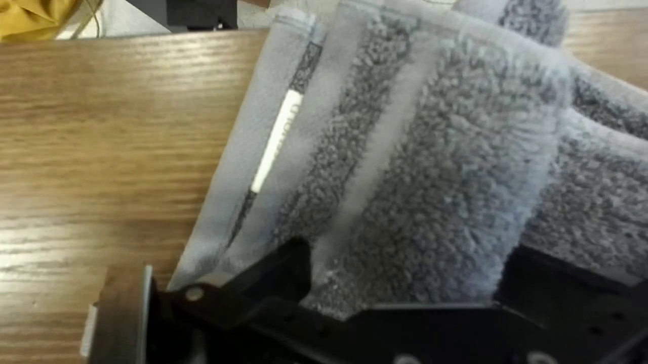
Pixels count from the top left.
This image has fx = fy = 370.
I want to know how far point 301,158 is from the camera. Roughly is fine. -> 147 millimetres
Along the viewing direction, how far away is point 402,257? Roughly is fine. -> 133 millimetres
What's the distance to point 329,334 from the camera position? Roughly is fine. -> 82 millimetres
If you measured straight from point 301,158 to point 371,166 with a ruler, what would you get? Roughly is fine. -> 28 millimetres
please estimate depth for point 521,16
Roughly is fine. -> 137 millimetres
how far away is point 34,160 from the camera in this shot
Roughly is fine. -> 161 millimetres
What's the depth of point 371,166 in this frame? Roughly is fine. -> 139 millimetres
